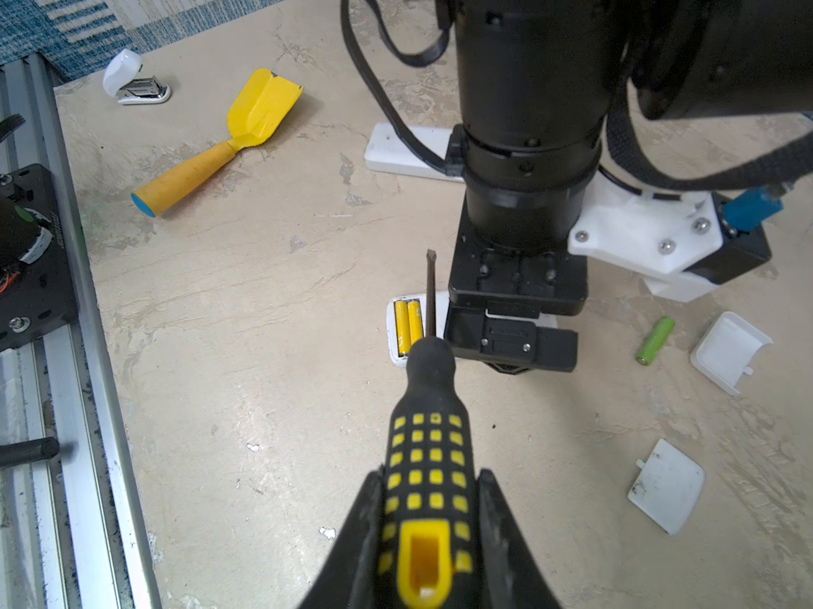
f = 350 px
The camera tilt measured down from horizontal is 66°.
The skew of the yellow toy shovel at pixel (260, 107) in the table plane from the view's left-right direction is 57°.
